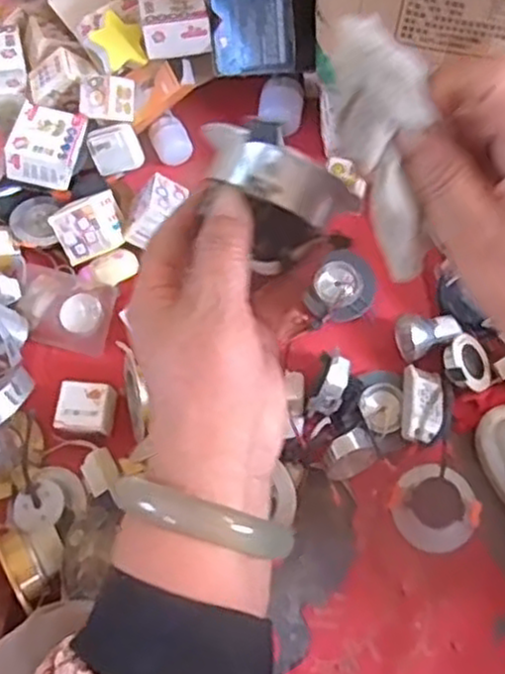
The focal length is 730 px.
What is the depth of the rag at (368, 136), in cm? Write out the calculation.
Endpoints: (376, 17), (395, 281)
True size ≈ 10.5 cm
Apparent size = √((395 - 376)² + (281 - 17)²) = 265 px
Depth = focal length · true size / apparent size = 730 · 10.5 / 265 = 28.9 cm
